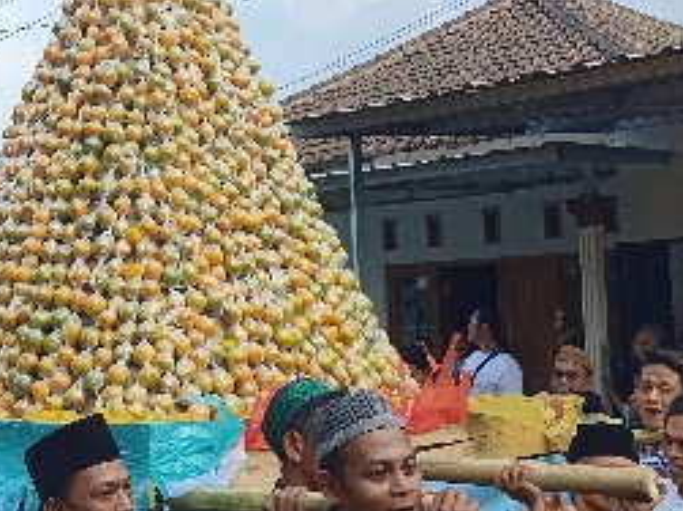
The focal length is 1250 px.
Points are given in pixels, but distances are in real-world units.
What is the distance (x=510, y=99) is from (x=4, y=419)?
6177 millimetres

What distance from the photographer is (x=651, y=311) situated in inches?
463

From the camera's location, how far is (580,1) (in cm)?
1590

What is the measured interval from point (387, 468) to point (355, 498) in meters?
0.09

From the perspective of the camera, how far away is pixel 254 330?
14.2 feet

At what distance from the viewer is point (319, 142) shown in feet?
42.1

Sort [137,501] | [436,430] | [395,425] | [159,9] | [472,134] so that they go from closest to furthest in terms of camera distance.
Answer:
[395,425] < [137,501] < [436,430] < [159,9] < [472,134]

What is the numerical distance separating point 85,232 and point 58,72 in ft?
2.56

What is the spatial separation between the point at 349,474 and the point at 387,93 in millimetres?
11275

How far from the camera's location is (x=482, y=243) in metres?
12.8

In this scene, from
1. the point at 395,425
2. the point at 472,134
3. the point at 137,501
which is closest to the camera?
the point at 395,425

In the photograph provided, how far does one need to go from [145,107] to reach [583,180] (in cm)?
737

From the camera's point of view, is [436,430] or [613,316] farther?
[613,316]

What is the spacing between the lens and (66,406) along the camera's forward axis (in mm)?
3890

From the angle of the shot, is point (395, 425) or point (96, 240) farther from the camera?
point (96, 240)

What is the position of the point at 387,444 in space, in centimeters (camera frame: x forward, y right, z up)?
(245, 9, -37)

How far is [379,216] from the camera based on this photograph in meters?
13.9

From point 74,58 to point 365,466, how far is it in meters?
2.79

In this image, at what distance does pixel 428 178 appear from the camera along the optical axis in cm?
1118

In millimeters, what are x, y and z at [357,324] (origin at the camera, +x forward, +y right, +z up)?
(4807, 60, -264)

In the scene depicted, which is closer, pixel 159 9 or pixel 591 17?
pixel 159 9

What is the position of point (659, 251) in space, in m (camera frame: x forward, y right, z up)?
(11.67, 2.89, 0.04)

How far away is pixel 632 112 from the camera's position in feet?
33.6
